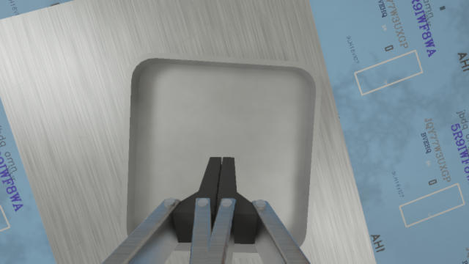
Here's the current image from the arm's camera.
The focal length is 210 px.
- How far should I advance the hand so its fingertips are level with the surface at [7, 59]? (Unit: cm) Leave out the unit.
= 11.4
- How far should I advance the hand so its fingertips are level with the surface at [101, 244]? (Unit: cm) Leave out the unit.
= 3.6
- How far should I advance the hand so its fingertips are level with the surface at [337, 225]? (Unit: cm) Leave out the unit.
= 5.8
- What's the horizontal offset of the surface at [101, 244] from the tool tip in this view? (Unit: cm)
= 14.0 left
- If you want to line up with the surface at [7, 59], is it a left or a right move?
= left
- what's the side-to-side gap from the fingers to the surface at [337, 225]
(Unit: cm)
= 12.5 right
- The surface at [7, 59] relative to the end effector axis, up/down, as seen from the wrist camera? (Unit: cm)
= 5.2 up
